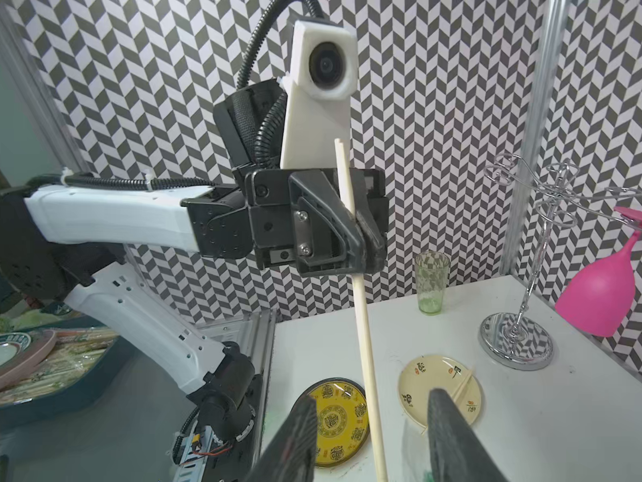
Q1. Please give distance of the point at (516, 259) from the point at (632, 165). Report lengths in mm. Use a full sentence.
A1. The segment joining the point at (516, 259) and the point at (632, 165) has a length of 355mm.

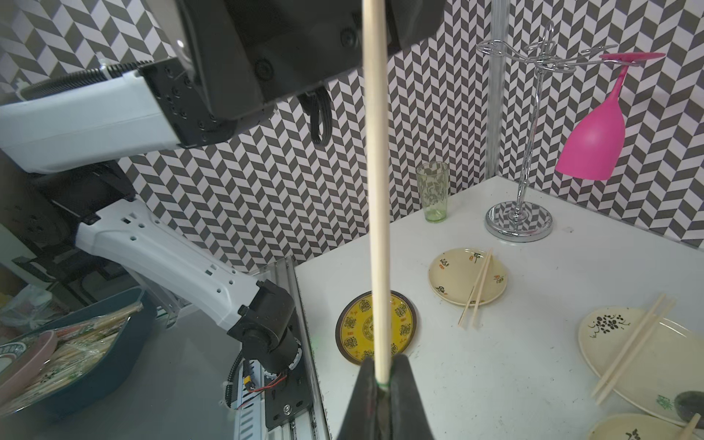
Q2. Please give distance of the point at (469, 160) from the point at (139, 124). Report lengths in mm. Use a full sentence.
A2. The segment joining the point at (469, 160) and the point at (139, 124) has a length of 843mm.

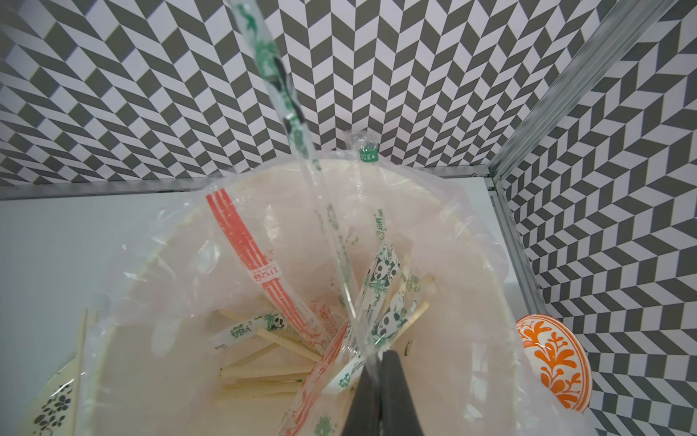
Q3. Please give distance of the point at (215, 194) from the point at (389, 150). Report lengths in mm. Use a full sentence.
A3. The segment joining the point at (215, 194) and the point at (389, 150) has a length of 330mm.

